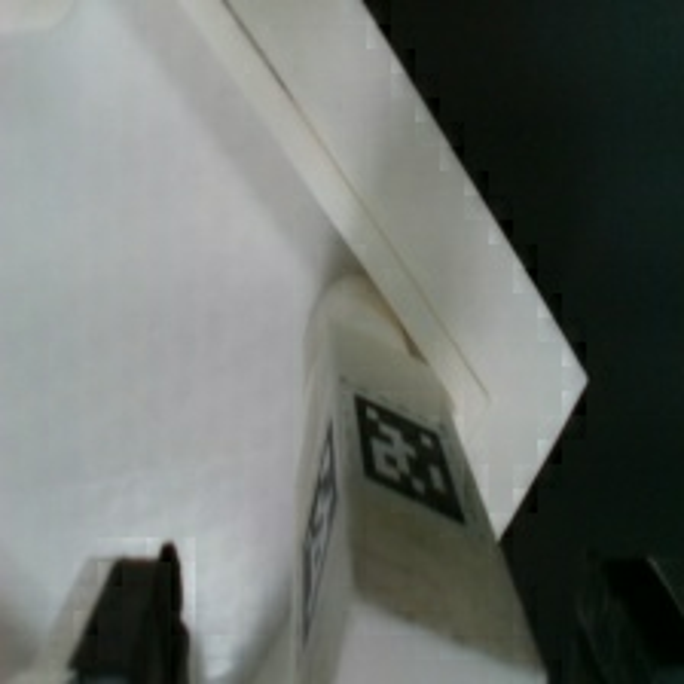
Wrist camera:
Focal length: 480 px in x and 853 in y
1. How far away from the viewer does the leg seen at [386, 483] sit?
8.6 cm
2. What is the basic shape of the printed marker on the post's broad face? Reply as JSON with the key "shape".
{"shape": "square"}
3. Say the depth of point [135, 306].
14.9 cm
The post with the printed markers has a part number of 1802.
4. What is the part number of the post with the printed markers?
The post's part number is 1802.
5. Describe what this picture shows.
A pale post with black-and-white square markers on its sides sits against the raised edge of a flat white panel near its corner, with dark gripper fingers at the bottom and a dark background on the right.
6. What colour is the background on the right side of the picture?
Very dark, almost black
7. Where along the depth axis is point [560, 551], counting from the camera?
18.1 cm
